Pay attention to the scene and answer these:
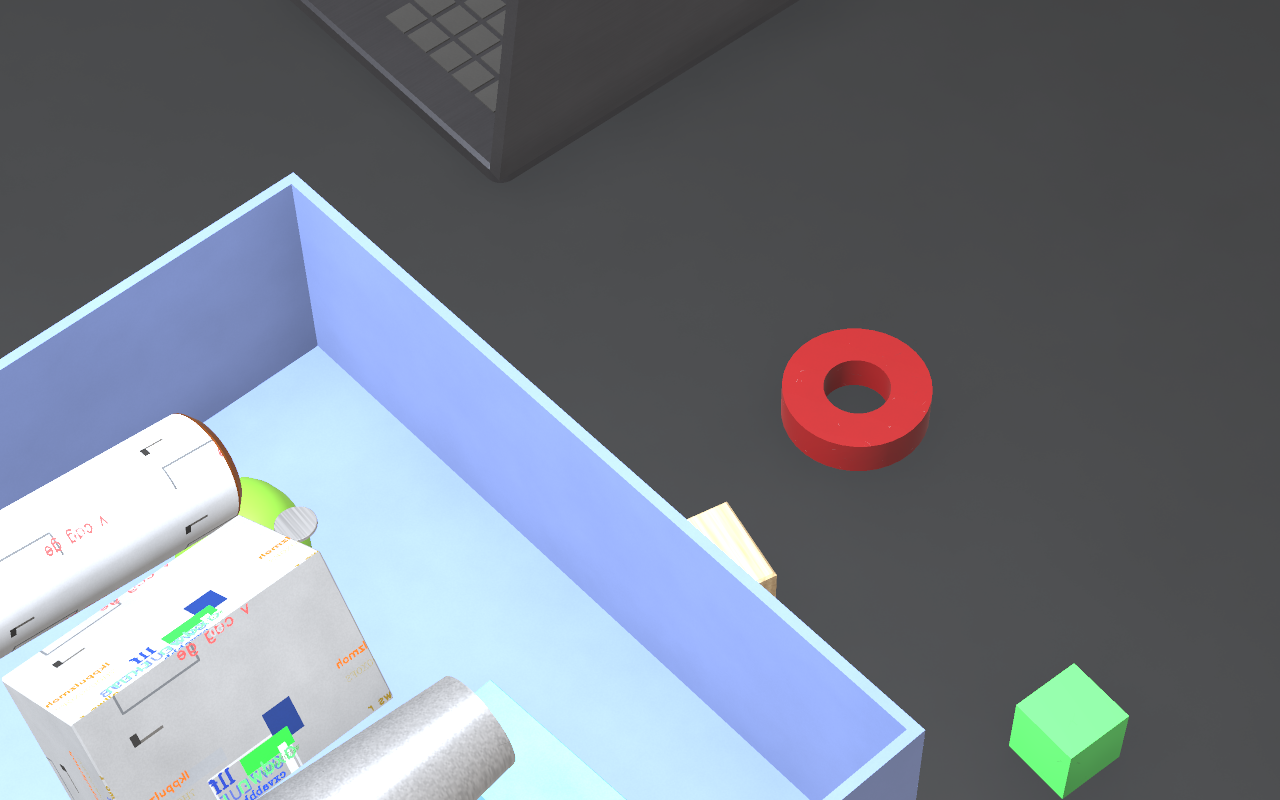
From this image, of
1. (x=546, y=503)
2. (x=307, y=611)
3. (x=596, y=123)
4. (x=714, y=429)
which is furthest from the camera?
(x=596, y=123)

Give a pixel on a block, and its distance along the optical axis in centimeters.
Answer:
[1068,730], 118.9 centimeters

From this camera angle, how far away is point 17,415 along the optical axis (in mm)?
1233

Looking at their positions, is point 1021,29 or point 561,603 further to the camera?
point 1021,29

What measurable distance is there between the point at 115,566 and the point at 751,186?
42.2 cm

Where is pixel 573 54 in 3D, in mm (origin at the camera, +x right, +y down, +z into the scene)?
(-33, -169, 1372)

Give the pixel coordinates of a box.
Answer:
(203, 676)

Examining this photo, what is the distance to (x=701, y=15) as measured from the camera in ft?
4.72

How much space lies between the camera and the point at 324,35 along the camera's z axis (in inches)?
58.93

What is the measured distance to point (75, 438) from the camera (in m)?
1.27

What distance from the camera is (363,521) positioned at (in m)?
1.30

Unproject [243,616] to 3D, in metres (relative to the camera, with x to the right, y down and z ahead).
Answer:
(-0.156, 0.085, 1.099)

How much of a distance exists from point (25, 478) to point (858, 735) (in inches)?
15.84

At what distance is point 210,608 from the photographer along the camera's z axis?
1.10m

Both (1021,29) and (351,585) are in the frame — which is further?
(1021,29)

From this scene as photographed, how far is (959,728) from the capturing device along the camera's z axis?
1.23 meters

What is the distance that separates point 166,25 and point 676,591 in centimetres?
50.0

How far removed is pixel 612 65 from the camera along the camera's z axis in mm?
1410

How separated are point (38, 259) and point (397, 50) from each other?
219 mm
